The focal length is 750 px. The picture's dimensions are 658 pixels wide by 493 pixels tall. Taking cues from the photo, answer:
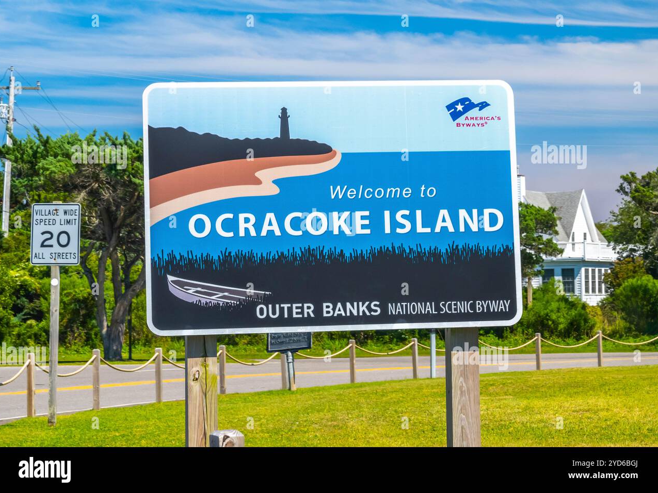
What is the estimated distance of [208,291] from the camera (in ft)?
18.0

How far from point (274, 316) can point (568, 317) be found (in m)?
30.1

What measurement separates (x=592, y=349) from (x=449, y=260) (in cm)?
2631

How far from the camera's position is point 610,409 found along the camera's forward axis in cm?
1075

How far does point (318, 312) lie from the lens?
5.52 metres

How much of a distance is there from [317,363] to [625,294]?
1623 cm

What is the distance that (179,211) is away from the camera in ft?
18.0

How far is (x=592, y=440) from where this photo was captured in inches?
337

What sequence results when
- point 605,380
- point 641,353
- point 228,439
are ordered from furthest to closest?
point 641,353 → point 605,380 → point 228,439

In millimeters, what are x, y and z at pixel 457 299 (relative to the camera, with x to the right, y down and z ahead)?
(958, 398, 5603)

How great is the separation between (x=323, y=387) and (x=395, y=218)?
451 inches

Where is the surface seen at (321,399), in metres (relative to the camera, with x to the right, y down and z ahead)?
(-0.13, 2.72, 13.30)

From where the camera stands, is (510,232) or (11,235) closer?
(510,232)

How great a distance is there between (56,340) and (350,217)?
7421 mm

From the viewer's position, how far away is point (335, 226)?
18.1 feet

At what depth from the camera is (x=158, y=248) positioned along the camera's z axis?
546 centimetres

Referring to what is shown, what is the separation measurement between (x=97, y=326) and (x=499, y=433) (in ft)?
87.6

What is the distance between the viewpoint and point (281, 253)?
5.51 m

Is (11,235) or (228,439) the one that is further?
(11,235)

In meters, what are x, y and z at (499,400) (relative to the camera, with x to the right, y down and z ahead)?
(2.77, 2.50, 12.17)

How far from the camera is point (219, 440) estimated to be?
450 cm

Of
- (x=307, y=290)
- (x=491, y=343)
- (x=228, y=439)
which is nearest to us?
(x=228, y=439)

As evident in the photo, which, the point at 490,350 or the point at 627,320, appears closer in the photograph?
the point at 490,350
